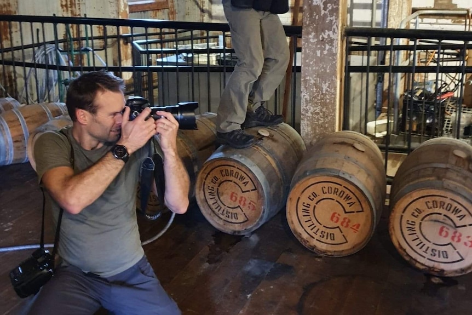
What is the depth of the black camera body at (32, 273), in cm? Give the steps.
Edge pixels: (13, 289), (53, 256)
True size ~ 19.0 cm
Apparent size = sqrt((53 - 13)**2 + (289 - 256)**2) = 52 px
Focal length ~ 490 px
Depth = focal length * true size / apparent size = 490 * 19.0 / 52 = 179.0 cm
